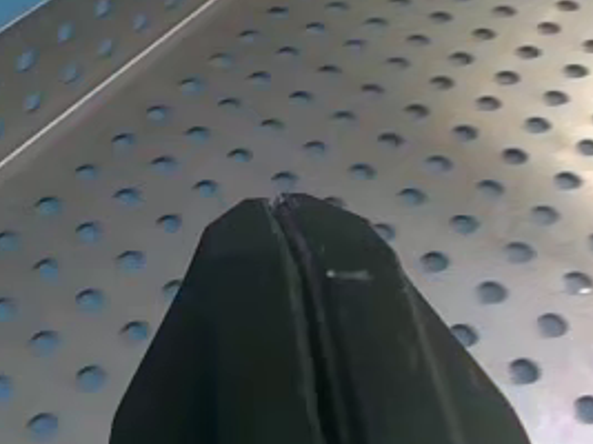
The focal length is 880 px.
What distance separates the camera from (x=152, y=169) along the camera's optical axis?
0.792ft

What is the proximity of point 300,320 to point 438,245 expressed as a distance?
0.158m

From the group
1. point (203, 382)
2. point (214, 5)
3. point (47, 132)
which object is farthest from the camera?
point (214, 5)

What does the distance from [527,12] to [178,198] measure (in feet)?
0.458

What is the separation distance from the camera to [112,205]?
23.2cm

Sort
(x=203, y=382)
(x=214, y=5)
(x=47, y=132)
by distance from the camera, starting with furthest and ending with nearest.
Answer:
(x=214, y=5), (x=47, y=132), (x=203, y=382)

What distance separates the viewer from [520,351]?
211 mm

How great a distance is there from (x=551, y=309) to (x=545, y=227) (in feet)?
0.085

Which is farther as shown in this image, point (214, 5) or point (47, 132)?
point (214, 5)

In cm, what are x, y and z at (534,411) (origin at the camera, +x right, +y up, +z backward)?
(5.1, -4.1, -20.1)

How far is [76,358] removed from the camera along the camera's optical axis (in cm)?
20.1

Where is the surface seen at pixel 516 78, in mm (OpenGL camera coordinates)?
(66, 44, -275)

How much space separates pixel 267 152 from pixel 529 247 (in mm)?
73

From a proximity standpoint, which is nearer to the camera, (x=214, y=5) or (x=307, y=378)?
(x=307, y=378)

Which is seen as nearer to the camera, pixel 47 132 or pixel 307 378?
pixel 307 378

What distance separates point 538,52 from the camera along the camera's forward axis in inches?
11.15

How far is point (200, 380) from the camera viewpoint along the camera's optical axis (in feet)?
0.229

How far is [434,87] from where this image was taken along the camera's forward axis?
0.271 m

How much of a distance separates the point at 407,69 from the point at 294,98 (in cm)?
3.8

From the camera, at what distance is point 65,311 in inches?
8.22

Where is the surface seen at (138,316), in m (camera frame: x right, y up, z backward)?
(-0.038, -0.023, -0.210)

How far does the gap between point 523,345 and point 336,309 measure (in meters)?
0.146

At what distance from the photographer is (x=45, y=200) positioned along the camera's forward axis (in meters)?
0.233
